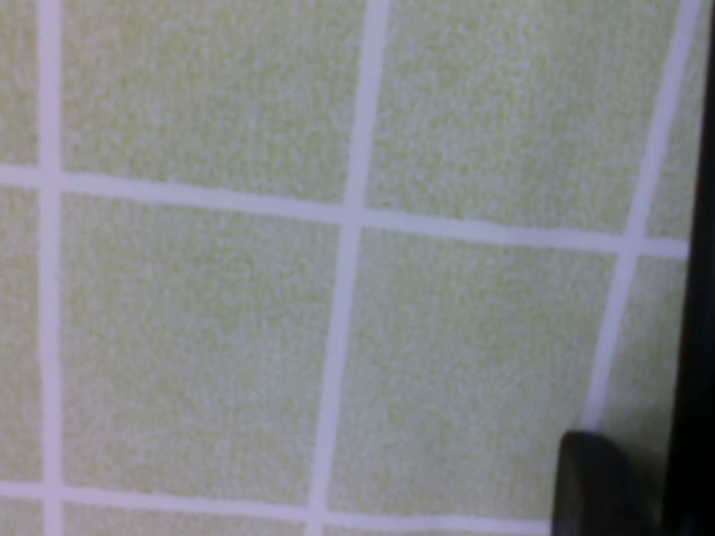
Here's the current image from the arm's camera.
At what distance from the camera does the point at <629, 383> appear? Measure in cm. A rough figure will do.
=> 12 cm.
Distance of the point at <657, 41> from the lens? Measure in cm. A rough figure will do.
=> 9 cm.
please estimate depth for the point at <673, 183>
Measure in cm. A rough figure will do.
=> 10 cm.
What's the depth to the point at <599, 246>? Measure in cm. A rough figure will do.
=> 11 cm.
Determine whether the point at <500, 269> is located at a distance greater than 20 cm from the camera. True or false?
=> False.
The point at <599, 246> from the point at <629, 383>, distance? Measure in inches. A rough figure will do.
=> 1 in.
